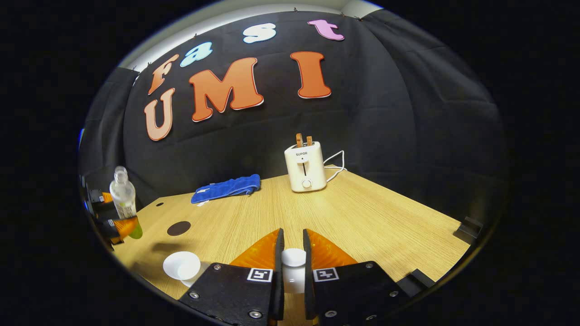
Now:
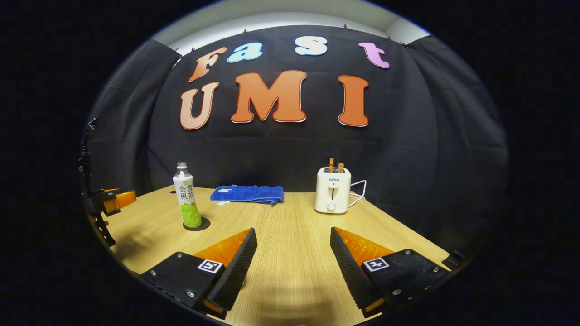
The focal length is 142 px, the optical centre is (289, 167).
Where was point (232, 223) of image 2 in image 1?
[210, 221]
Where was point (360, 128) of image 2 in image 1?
[323, 99]
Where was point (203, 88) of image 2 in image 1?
[161, 97]
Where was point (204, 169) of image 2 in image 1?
[180, 174]
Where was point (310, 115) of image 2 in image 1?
[267, 97]
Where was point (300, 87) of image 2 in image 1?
[252, 72]
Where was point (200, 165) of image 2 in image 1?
[176, 171]
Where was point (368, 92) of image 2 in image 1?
[325, 64]
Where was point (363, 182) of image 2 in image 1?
[341, 152]
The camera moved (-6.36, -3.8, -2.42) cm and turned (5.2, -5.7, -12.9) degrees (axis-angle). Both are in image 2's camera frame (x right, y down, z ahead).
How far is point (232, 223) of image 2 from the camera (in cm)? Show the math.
Same point in image 1: (210, 221)
Lens distortion: too large to triangulate
Depth by eye ~ 39.9 cm
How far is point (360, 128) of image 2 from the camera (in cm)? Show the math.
Same point in image 1: (323, 99)
Lens distortion: too large to triangulate
Depth by eye ~ 64.5 cm
